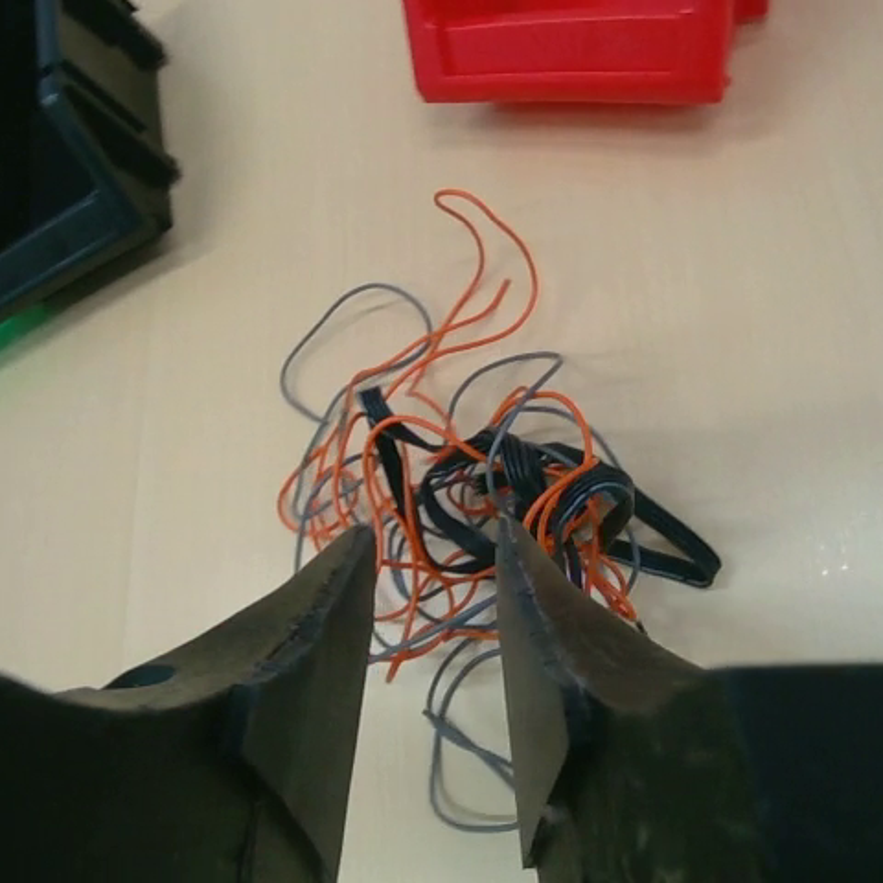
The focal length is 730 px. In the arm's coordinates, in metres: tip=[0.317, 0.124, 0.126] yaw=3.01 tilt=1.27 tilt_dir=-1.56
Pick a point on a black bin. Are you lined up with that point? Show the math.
Black bin: pixel (28, 166)
Where the gripper would land, going straight down: (580, 607)
Error right in the image ~ -0.319 m
Error up in the image ~ 0.285 m
Image right, in the arm's axes = (cos(yaw), sin(yaw)) = (cos(3.01), sin(3.01)) = (-0.991, 0.131)
Image up, in the arm's axes = (-sin(yaw), cos(yaw)) = (-0.131, -0.991)
Move = error right * image right + error up * image up = -0.319 * (-0.991, 0.131) + 0.285 * (-0.131, -0.991) = (0.279, -0.324) m
New position = tip + move = (0.317, 0.124) + (0.279, -0.324) = (0.596, -0.200) m
Length of the move = sqrt(0.279**2 + (-0.324)**2) = 0.428 m
Lined up (within 0.02 m)? 0.428 >= 0.02, so no
